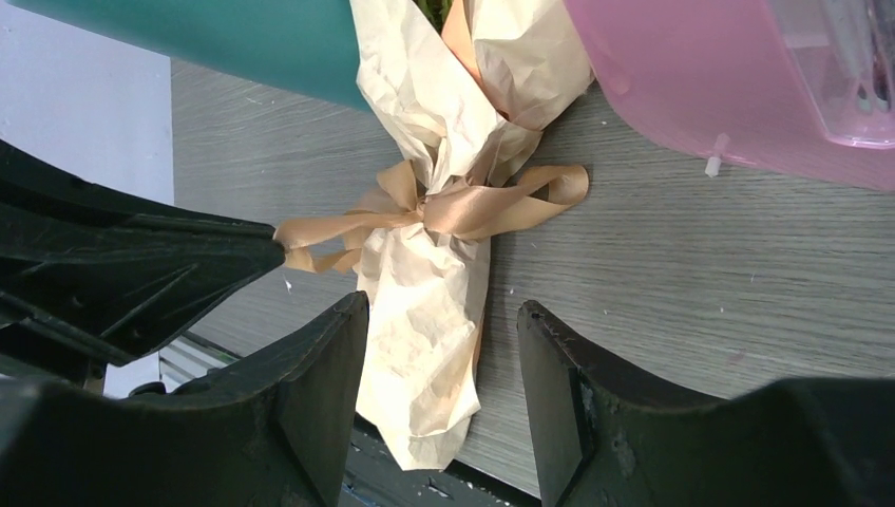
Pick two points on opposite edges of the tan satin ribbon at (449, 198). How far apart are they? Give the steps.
Physical span: about 16.3 cm
Endpoints: (277, 239), (583, 167)
Apparent span = sqrt((583 - 277)^2 + (239 - 167)^2) = 314 px
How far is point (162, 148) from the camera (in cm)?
68.6
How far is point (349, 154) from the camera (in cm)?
38.8
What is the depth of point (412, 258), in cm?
25.7
